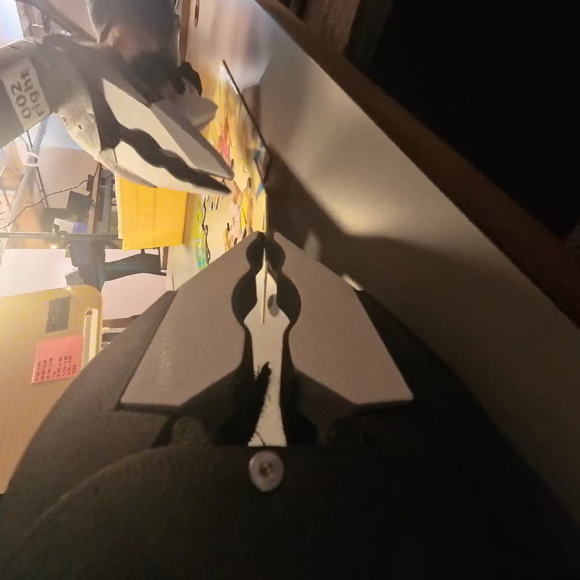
depth from camera for point (514, 83)
Tell me briefly. 5 inches or so.
Guess how far point (123, 10) is from the lens. Answer in a sentence. It's roughly 8 inches from the lens.
Depth to point (105, 309), please. Tell me briefly. Maybe 157 inches.
By what amount is point (270, 433) deeper than point (512, 58)? Answer in a sentence. Point (270, 433) sits 3 inches further back.
Which one is closer up, point (554, 99) or point (206, 239)? Answer in a sentence. Point (554, 99) is in front.
